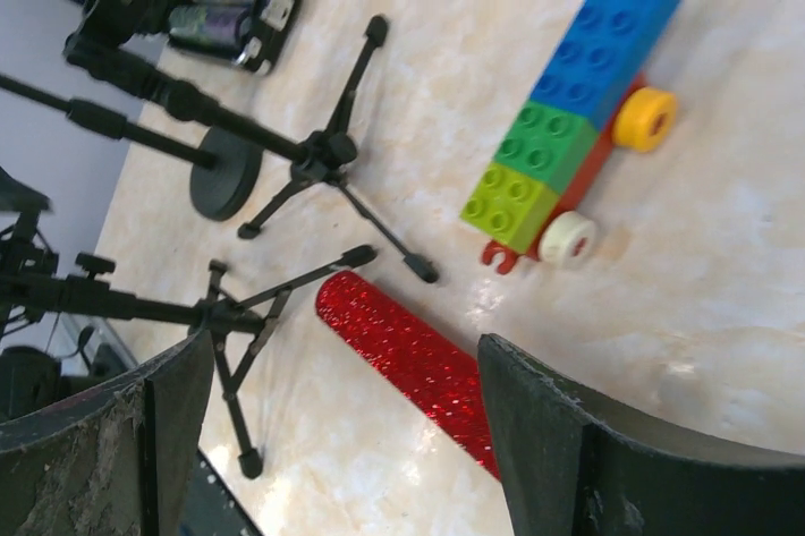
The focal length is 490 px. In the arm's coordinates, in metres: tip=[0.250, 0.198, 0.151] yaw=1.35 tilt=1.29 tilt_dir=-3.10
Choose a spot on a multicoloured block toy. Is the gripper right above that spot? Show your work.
Multicoloured block toy: at (593, 110)
Where the gripper would land: (535, 381)
Offset right in the image: about 0.059 m
Offset up in the image: about 0.106 m
Image right, in the arm's axes = (cos(yaw), sin(yaw)) = (cos(1.35), sin(1.35)) = (0.219, 0.976)
Image up, in the arm's axes = (-sin(yaw), cos(yaw)) = (-0.976, 0.219)
Move = offset right * image right + offset up * image up = 0.059 * (0.219, 0.976) + 0.106 * (-0.976, 0.219) = (-0.091, 0.081) m
Target = tip + move = (0.250, 0.198) + (-0.091, 0.081) = (0.159, 0.279) m
Distance to move = sqrt((-0.091)^2 + 0.081^2) = 0.122 m
Lined up (within 0.02 m)? 0.122 >= 0.02, so no
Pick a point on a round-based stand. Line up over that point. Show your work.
Round-based stand: at (222, 184)
Where the gripper would land: (535, 381)
Offset right in the image: about -0.273 m
Offset up in the image: about 0.204 m
Image right, in the arm's axes = (cos(yaw), sin(yaw)) = (cos(1.35), sin(1.35)) = (0.219, 0.976)
Image up, in the arm's axes = (-sin(yaw), cos(yaw)) = (-0.976, 0.219)
Move = offset right * image right + offset up * image up = -0.273 * (0.219, 0.976) + 0.204 * (-0.976, 0.219) = (-0.259, -0.222) m
Target = tip + move = (0.250, 0.198) + (-0.259, -0.222) = (-0.009, -0.024) m
Distance to move = sqrt((-0.259)^2 + (-0.222)^2) = 0.341 m
Lined up already (within 0.02 m)? 0.341 >= 0.02, so no
